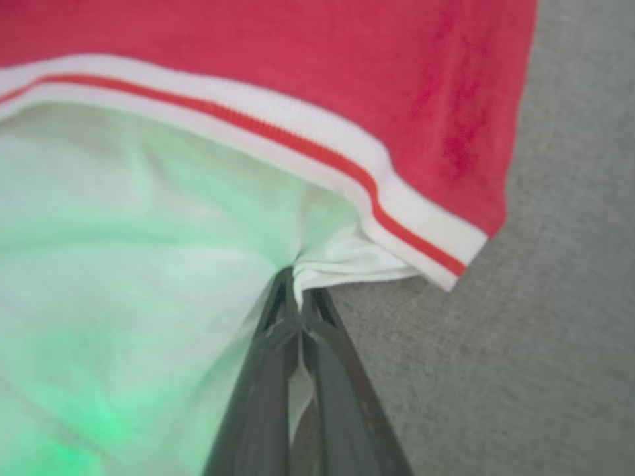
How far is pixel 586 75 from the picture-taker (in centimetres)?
10.5

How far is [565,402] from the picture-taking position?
0.311 ft

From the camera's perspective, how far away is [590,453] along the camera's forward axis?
96 millimetres

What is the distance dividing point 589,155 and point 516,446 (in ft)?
0.293

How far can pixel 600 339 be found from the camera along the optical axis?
0.323 feet

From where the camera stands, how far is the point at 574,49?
105 millimetres

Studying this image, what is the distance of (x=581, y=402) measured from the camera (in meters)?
0.096

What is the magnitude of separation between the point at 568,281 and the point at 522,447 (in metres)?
0.049

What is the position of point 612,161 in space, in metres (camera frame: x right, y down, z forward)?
(0.093, -0.024, 0.103)

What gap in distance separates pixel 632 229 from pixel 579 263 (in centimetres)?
2.4

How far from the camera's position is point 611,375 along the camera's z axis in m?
0.099

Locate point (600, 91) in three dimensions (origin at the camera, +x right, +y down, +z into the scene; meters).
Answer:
(0.092, -0.048, 0.105)

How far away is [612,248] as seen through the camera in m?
0.101

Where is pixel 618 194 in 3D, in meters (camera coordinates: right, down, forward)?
(0.095, -0.014, 0.103)

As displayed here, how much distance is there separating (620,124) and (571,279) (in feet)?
0.183

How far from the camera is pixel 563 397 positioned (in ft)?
0.311
